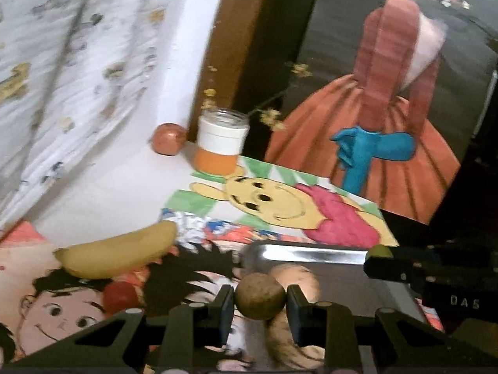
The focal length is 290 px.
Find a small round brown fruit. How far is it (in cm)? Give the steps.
Location: (259, 295)
Edge pixels: (241, 278), (276, 315)
Span in the image = √((276 - 241)² + (315 - 278)²) = 51 px
Real span ≈ 2.8 cm
Distance from the camera = focal length · real span / span in the image = 290 · 2.8 / 51 = 15.9 cm
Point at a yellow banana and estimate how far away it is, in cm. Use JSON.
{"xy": [116, 250], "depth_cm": 23.8}
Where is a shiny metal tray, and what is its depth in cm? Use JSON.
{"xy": [308, 254], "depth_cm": 35.0}
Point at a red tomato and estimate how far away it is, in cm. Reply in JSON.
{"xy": [120, 295], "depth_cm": 20.5}
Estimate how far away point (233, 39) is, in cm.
46.6
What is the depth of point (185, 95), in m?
0.527
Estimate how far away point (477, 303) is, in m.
0.129
